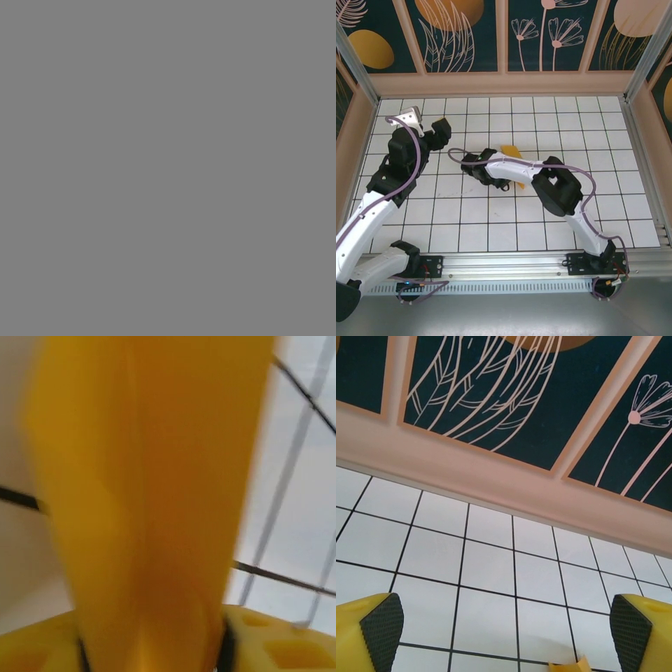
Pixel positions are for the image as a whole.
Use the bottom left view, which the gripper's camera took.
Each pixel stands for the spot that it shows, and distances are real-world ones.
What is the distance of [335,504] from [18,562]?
0.722 ft

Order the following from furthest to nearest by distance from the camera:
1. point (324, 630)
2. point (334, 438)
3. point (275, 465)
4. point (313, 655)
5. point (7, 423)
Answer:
point (324, 630) → point (334, 438) → point (275, 465) → point (7, 423) → point (313, 655)

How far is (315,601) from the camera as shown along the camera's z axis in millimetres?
260

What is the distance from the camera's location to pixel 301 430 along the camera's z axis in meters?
0.19

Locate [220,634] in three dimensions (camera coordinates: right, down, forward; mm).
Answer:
(12, 30, 81)

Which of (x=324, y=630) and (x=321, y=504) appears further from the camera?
(x=324, y=630)

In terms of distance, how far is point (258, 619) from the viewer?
81 millimetres

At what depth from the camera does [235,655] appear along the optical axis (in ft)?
0.23

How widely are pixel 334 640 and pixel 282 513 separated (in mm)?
133

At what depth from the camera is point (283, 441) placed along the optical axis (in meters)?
0.18

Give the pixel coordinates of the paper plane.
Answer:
(149, 485)

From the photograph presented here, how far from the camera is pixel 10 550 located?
9.7cm

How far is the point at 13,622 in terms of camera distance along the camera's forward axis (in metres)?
0.10

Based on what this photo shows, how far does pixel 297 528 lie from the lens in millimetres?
215

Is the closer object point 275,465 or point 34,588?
point 34,588

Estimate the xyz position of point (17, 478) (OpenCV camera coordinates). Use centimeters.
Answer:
(-4.3, -0.7, 9.4)

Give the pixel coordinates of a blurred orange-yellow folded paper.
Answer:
[149,504]

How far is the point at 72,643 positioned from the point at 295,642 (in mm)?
45

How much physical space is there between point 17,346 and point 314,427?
0.17 m
